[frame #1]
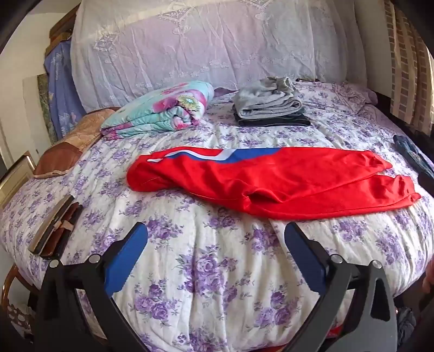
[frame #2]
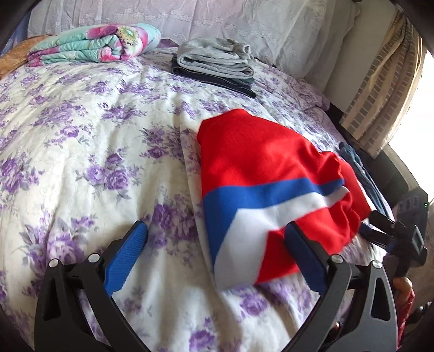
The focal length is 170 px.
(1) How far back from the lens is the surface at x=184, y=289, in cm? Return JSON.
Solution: {"answer_cm": 7.9}
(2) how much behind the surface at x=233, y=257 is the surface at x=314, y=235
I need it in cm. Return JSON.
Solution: {"answer_cm": 2.3}
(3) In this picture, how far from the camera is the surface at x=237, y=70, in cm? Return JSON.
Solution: {"answer_cm": 40.8}
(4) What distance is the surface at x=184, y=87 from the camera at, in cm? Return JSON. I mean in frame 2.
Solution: {"answer_cm": 32.5}
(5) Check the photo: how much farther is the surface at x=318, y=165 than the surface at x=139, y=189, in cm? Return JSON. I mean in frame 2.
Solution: {"answer_cm": 5.5}
